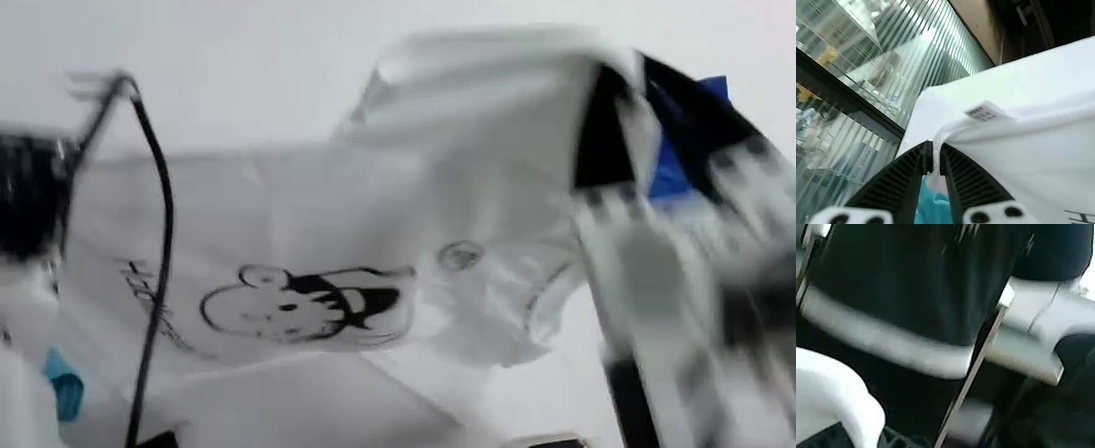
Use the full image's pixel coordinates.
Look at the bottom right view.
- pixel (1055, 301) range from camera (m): 2.398
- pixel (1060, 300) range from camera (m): 2.394
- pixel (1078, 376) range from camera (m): 2.211
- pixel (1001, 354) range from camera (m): 1.738
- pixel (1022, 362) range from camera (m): 1.731
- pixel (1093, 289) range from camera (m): 2.436
